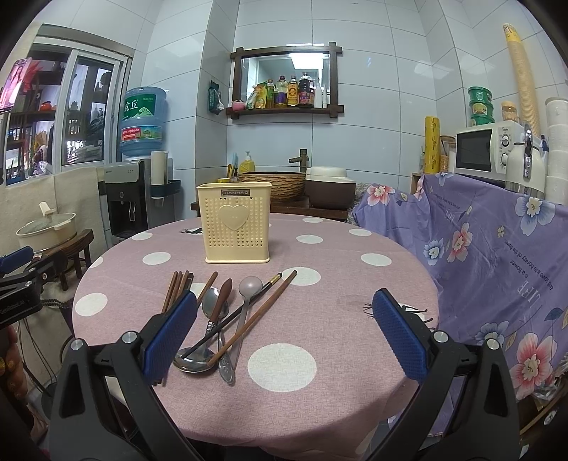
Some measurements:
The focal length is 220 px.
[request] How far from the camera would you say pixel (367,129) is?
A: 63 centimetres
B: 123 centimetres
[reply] B
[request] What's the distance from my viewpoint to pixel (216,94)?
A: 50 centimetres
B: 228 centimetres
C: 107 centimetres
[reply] C
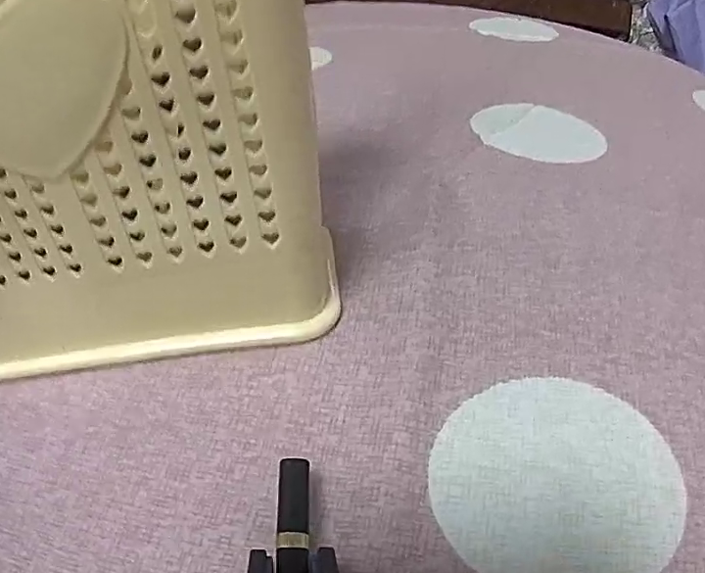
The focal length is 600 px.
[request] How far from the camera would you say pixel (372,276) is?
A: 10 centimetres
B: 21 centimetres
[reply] B
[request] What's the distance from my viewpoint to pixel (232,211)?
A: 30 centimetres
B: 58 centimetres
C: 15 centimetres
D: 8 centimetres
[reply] C
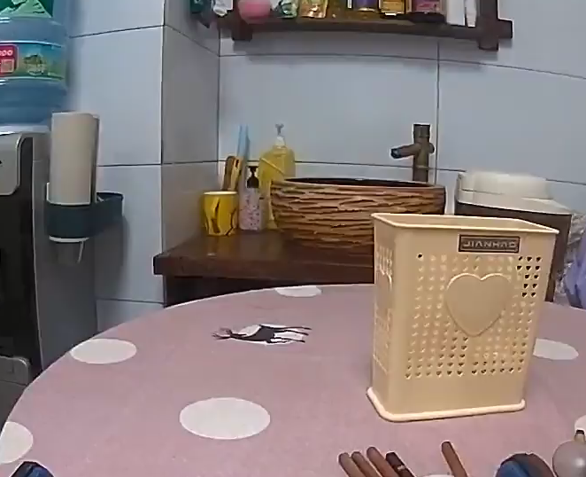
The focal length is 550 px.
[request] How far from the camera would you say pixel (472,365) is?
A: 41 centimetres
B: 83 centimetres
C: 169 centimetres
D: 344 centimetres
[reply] A
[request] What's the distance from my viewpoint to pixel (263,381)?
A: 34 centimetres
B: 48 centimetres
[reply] B
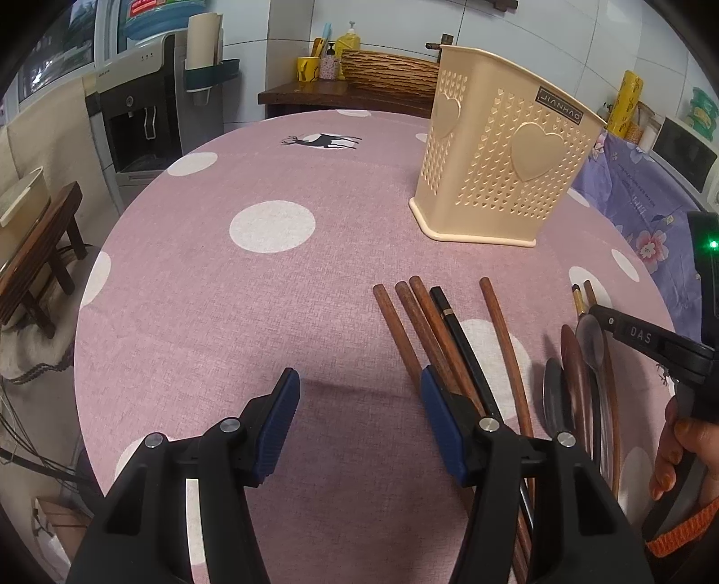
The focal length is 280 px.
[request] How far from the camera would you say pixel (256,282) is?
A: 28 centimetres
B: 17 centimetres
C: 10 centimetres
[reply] B
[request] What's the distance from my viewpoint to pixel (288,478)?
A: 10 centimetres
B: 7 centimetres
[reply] A
